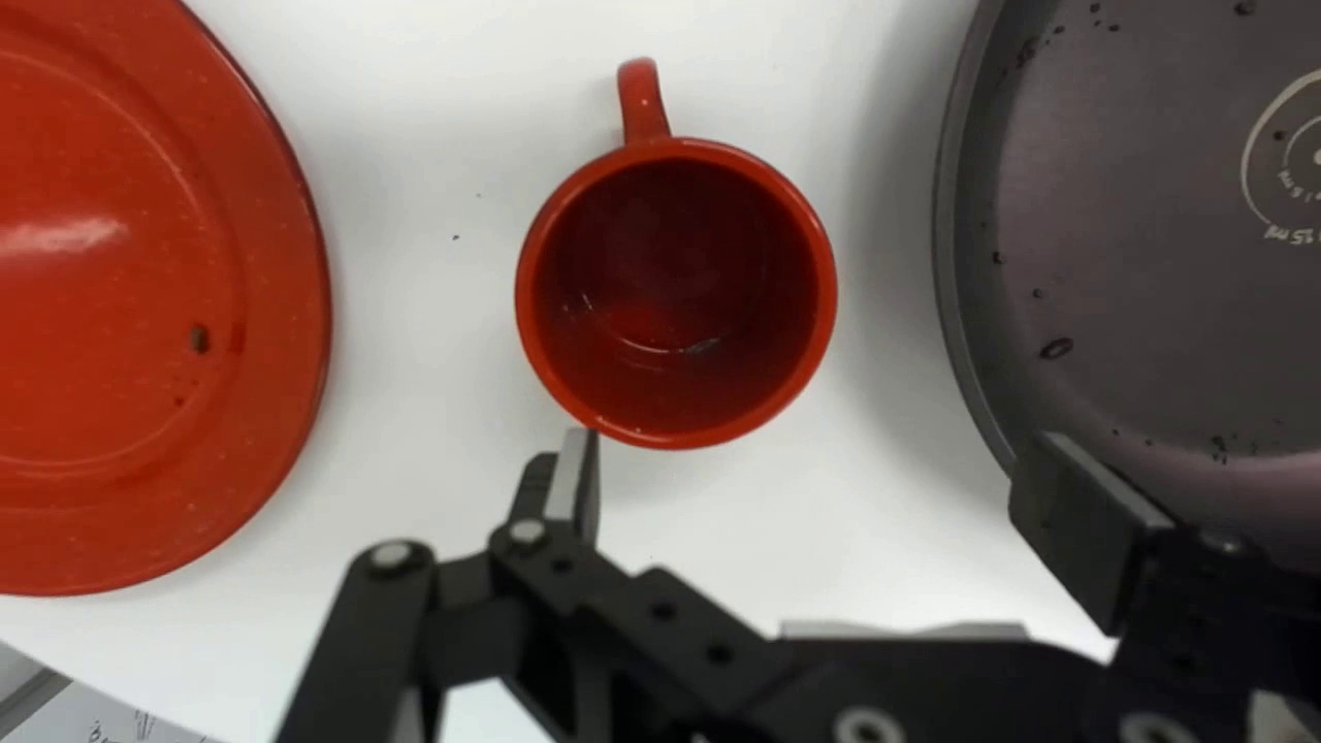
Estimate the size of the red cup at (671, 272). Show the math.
True size ≈ 9.2 cm
Edges: (558, 401), (767, 164)
Apparent size = √((767 - 558)² + (401 - 164)²) = 316 px
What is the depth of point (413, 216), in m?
0.295
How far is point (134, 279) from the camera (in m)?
0.295
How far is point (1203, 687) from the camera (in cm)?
7.9
